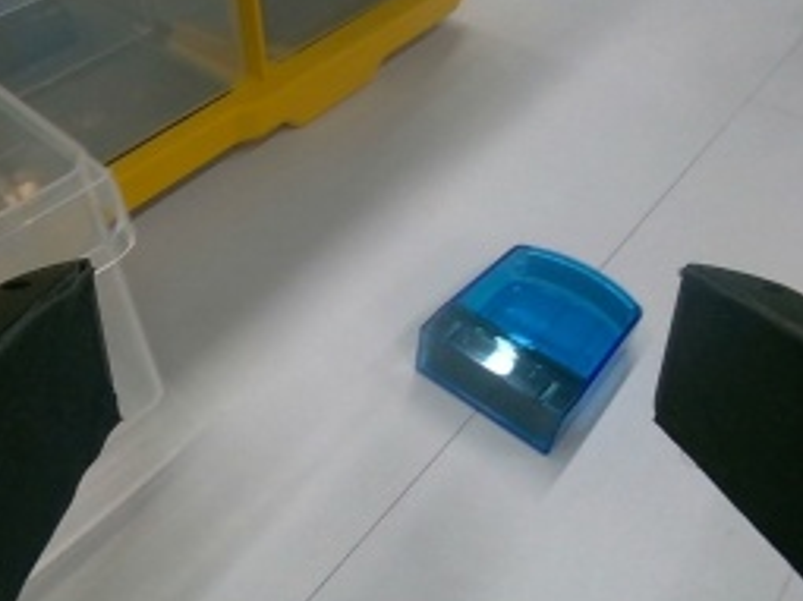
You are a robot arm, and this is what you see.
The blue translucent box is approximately 1.9 in in width.
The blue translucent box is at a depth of 7.9 in.
